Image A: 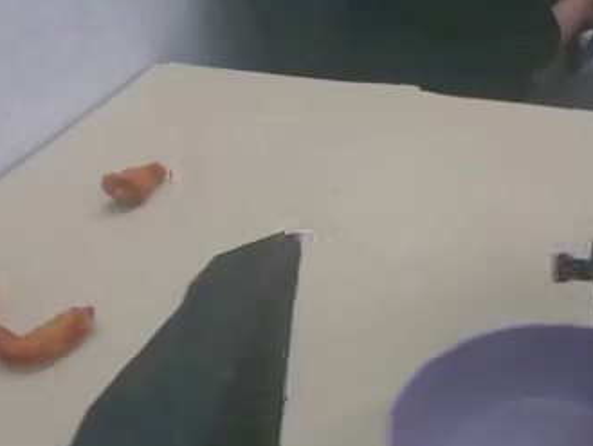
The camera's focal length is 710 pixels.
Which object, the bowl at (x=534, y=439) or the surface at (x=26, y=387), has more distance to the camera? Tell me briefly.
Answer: The surface at (x=26, y=387), by depth.
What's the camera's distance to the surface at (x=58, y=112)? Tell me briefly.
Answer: Maybe 82.6 centimetres.
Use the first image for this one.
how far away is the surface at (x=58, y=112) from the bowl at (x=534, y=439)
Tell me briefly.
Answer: About 68.0 centimetres, straight-line.
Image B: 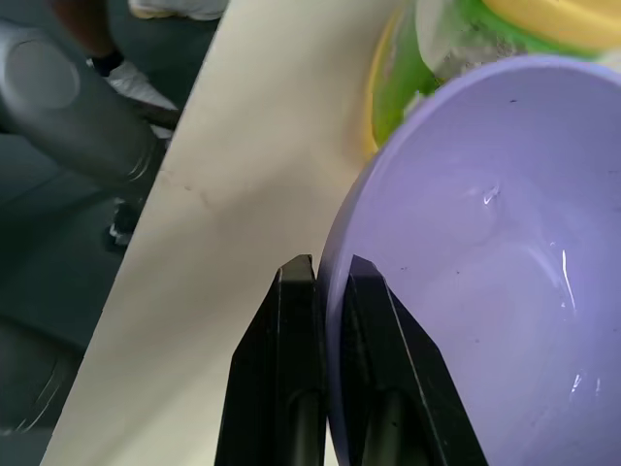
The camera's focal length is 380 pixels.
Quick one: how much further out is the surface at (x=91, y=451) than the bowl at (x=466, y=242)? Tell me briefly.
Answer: 6.2 centimetres more distance.
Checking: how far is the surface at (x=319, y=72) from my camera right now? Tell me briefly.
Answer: Close to 26.8 centimetres.
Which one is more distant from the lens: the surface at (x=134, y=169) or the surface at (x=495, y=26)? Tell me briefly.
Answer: Farther: the surface at (x=134, y=169)
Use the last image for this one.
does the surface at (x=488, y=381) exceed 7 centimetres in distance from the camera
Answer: yes
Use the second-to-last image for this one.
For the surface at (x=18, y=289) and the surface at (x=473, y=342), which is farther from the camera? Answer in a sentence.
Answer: The more distant is the surface at (x=18, y=289).
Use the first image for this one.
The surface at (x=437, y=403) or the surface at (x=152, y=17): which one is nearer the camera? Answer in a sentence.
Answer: The surface at (x=437, y=403) is the nearer one.
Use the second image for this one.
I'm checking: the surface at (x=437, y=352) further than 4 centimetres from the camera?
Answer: yes
